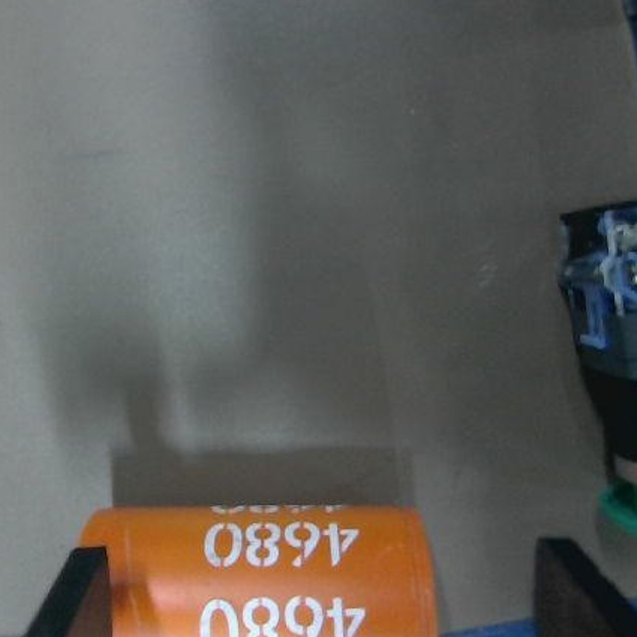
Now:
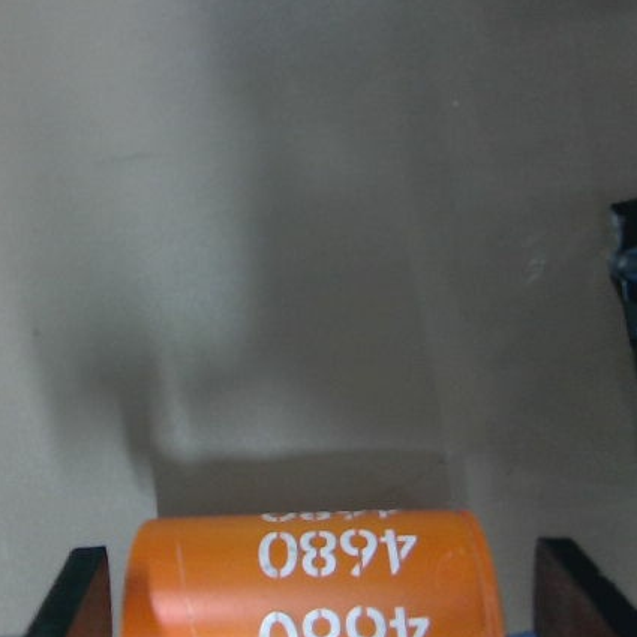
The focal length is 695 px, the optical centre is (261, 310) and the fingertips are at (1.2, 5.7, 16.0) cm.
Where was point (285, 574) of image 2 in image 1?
[228, 564]
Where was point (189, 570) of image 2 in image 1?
[136, 557]
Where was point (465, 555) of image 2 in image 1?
[404, 549]
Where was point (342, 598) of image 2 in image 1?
[283, 588]
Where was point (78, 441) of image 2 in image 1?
[39, 430]
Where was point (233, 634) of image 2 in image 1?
[175, 621]
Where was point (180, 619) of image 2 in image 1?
[125, 605]
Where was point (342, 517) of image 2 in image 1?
[289, 511]
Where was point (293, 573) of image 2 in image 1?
[236, 562]
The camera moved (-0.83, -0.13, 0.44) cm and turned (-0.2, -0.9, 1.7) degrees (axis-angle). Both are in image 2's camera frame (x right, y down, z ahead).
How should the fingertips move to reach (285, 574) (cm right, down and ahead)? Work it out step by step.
Same point in image 1: (228, 564)
Lens distortion: small
With the camera's turn undone = (228, 564) rotated by (0.2, 0.9, -1.7) degrees = (246, 562)
Shift in x = 246 - 285 = -39 px
Pixels from centre = 246 - 261 = -15 px
Depth = (focal length * move right - pixels from centre * move ahead) / shift = (695 * (-0.83) - (-15) * 0.44) / (-39) = (-576.85 - (-6.6)) / (-39) = -570.25 / (-39) = 14.6 cm
Right of the camera = (x - centre x) * depth / focal length = (285 - 261) * 14.6 / 695 = 0.5 cm
Down from the camera = (y - centre y) * depth / focal length = (574 - 310) * 14.6 / 695 = 5.5 cm
Offset = (right, down, depth) - fingertips = (0.5, 5.5, 14.6) - (1.2, 5.7, 16.0) = (-0.7, -0.2, -1.4) cm
Would closing now pinch that exact spot? yes
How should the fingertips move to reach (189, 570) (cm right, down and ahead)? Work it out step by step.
Same point in image 1: (136, 557)
Lens distortion: small
With the camera's turn undone = (136, 557) rotated by (0.2, 0.9, -1.7) degrees = (155, 557)
Shift in x = 155 - 189 = -34 px
Pixels from centre = 155 - 261 = -106 px
Depth = (focal length * move right - pixels from centre * move ahead) / shift = (695 * (-0.83) - (-106) * 0.44) / (-34) = (-576.85 - (-46.64)) / (-34) = -530.21 / (-34) = 15.6 cm
Right of the camera = (x - centre x) * depth / focal length = (189 - 261) * 15.6 / 695 = -1.6 cm
Down from the camera = (y - centre y) * depth / focal length = (570 - 310) * 15.6 / 695 = 5.8 cm
Offset = (right, down, depth) - fingertips = (-1.6, 5.8, 15.6) - (1.2, 5.7, 16.0) = (-2.8, 0.1, -0.4) cm
Would closing now pinch that exact spot? maybe
